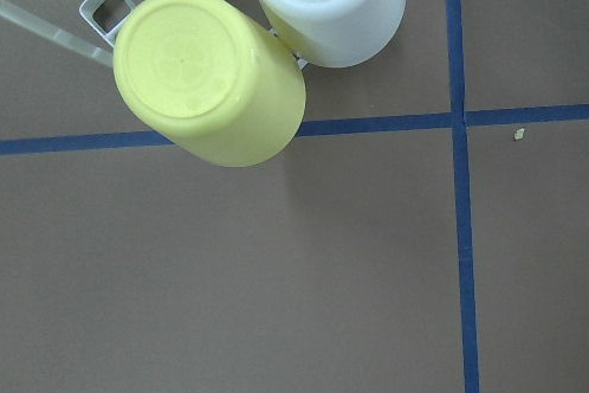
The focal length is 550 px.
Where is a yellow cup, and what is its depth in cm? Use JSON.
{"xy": [202, 75], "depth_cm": 21.3}
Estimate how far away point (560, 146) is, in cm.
36.3
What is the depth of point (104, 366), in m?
0.38
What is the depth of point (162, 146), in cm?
37.3
